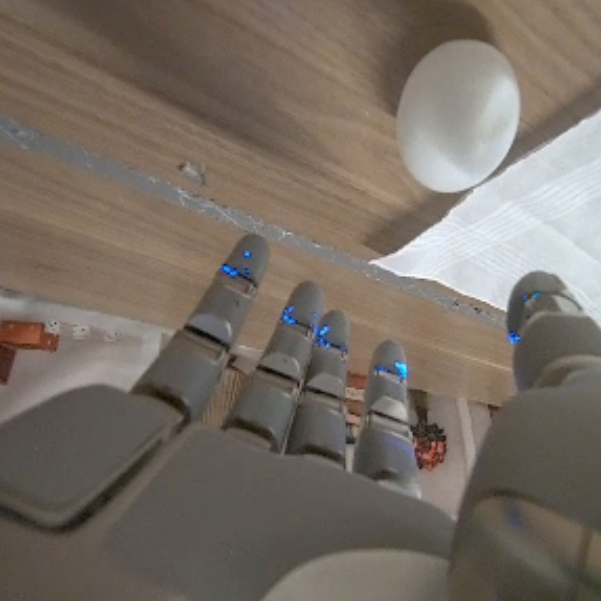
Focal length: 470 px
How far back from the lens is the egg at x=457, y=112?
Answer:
~15.3 cm
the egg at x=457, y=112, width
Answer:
~4.1 cm
